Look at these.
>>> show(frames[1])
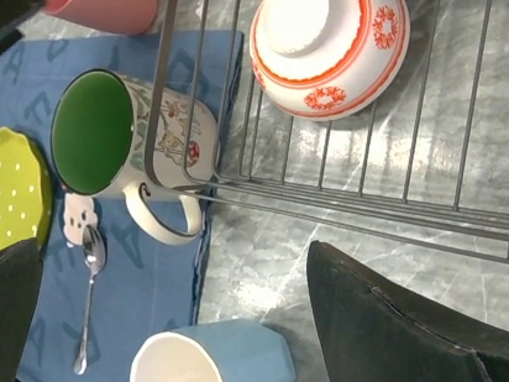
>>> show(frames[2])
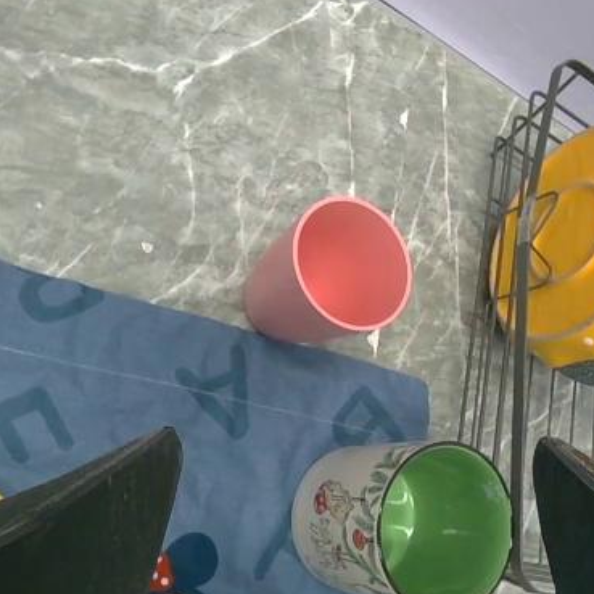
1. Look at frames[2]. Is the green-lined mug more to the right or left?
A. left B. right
B
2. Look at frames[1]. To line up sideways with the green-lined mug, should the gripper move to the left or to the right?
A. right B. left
B
